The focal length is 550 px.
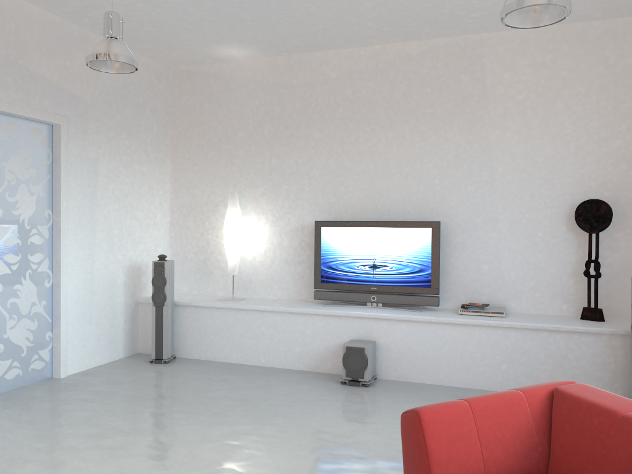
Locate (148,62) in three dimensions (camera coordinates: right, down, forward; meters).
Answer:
(-2.00, -2.08, 6.54)

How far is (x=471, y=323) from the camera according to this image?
506 cm

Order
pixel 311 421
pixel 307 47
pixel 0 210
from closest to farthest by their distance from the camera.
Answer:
pixel 311 421, pixel 0 210, pixel 307 47

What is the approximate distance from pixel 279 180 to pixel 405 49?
6.63ft

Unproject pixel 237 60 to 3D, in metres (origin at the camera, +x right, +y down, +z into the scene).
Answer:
(-0.94, -2.13, 6.59)

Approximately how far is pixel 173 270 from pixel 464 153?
341cm

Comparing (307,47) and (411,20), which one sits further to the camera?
(307,47)

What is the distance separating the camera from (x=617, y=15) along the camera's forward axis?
5110 millimetres

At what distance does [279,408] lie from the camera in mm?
4509

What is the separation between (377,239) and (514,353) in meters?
1.75

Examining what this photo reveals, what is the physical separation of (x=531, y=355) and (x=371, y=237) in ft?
6.33

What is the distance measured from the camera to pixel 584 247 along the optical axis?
531 cm

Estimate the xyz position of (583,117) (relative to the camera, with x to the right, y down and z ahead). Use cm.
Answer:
(259, -116, 530)

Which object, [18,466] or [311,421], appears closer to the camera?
[18,466]

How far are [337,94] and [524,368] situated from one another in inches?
136

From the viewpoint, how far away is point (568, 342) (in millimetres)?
4823

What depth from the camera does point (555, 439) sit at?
97.5 inches

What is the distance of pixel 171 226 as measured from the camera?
698cm

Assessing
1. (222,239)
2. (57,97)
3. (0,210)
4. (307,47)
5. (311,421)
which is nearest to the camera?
(311,421)

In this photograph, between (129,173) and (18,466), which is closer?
(18,466)

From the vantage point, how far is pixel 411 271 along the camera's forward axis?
5660 mm

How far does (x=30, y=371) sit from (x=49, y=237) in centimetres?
127

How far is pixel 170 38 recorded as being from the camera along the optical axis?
5.85m
